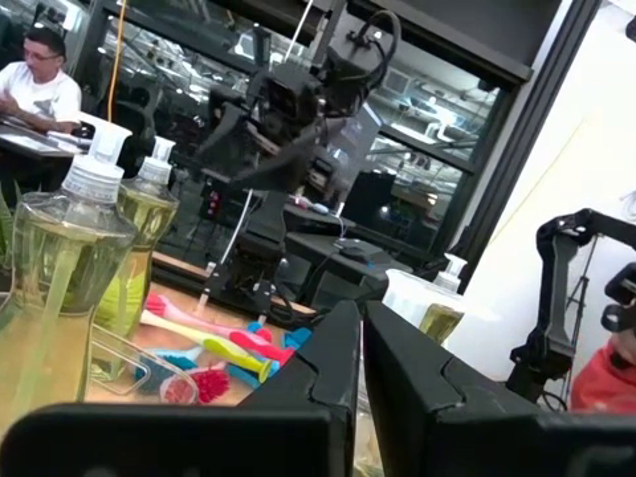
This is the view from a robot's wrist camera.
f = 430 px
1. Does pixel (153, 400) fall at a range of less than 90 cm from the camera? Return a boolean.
true
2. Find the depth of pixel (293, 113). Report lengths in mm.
474 mm
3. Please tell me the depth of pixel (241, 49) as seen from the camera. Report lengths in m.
3.043 m
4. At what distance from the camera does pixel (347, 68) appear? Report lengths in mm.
483 mm
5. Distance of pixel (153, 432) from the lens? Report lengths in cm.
3.6 cm
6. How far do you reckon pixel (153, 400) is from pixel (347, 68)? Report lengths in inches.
16.2 in
